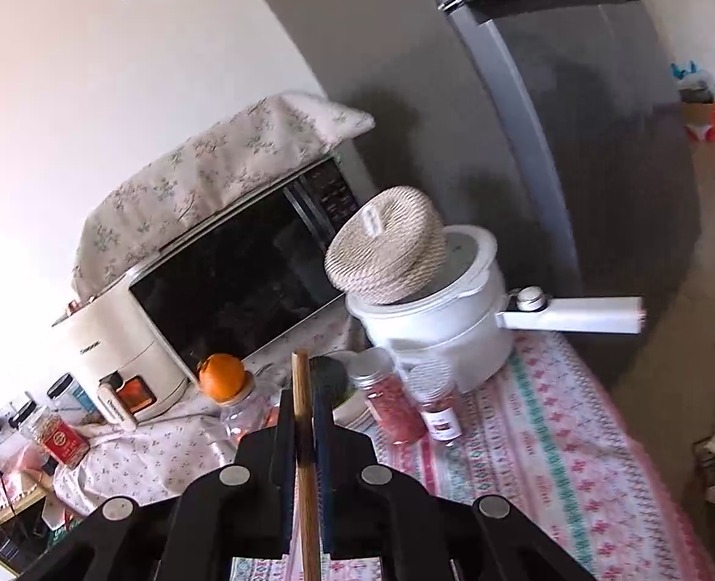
Along the camera's viewing axis, the point at (x=460, y=337) is 19.1 inches out.
The z-distance from the camera to the point at (x=423, y=201) is 18.9 inches.
Looking through the camera, the point at (x=488, y=500) is about 2.8 inches away.
